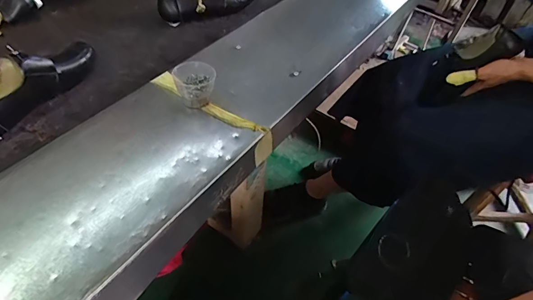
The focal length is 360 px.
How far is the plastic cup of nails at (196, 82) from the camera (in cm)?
56.6
